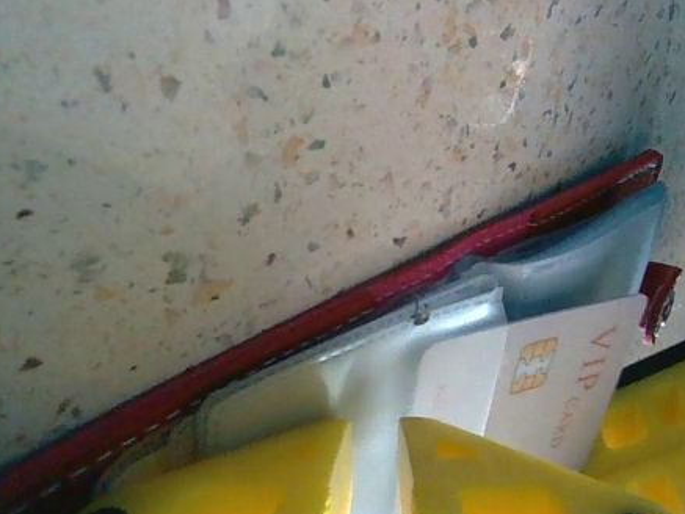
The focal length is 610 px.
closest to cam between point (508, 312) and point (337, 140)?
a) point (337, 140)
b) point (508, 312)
a
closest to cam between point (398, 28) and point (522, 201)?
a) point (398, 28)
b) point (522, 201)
a
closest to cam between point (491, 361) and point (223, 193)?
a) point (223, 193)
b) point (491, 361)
a
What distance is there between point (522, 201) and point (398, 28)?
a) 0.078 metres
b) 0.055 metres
b
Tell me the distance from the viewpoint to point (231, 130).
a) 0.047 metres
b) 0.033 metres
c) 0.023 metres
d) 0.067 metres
d
